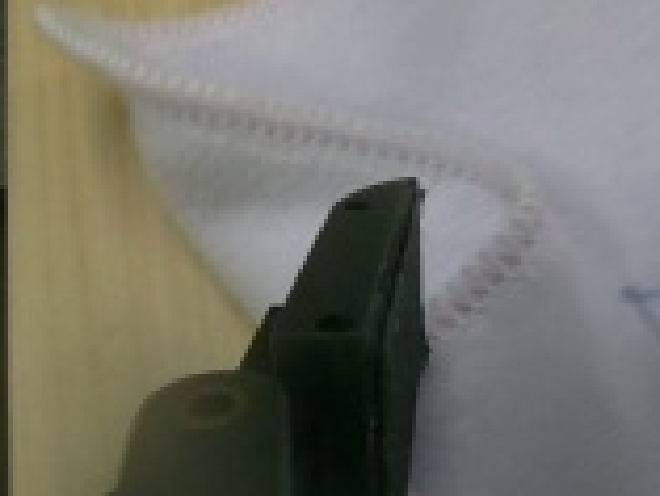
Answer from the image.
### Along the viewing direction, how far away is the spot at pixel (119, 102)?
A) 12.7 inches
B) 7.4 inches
B) 7.4 inches

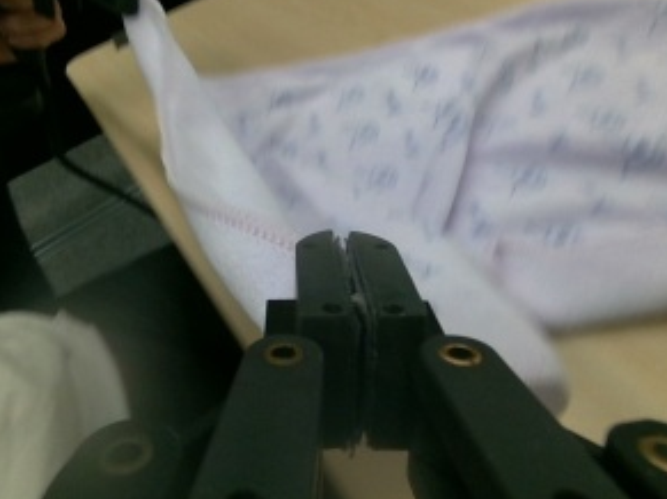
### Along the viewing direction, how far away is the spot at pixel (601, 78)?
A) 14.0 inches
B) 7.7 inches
A) 14.0 inches

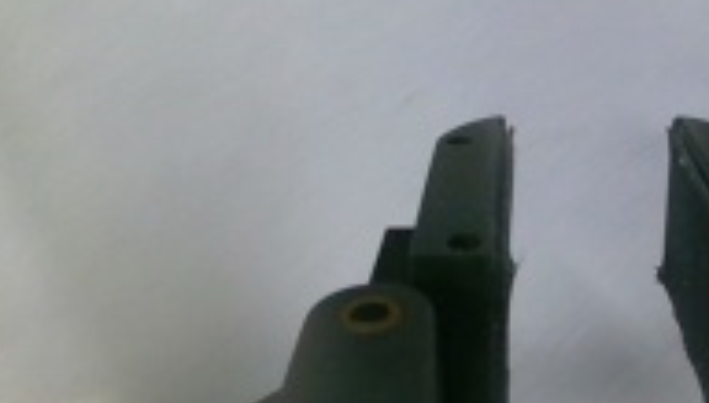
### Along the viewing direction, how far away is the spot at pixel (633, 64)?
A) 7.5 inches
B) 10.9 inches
A) 7.5 inches

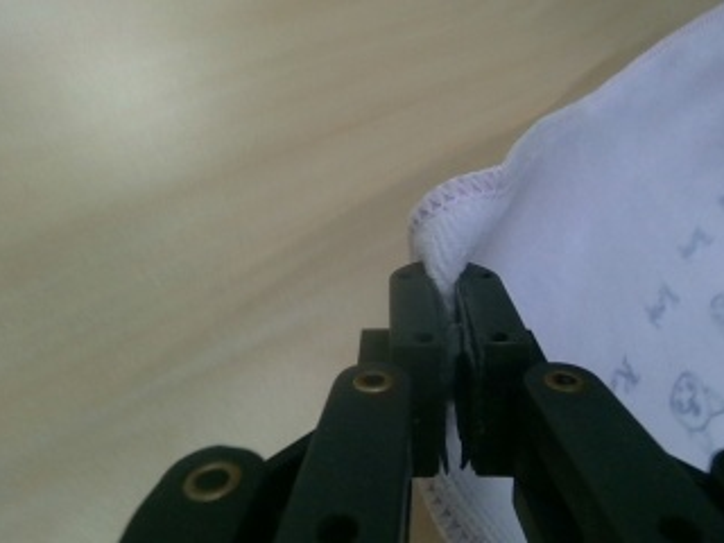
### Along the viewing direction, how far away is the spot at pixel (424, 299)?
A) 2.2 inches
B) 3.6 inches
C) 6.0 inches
B) 3.6 inches

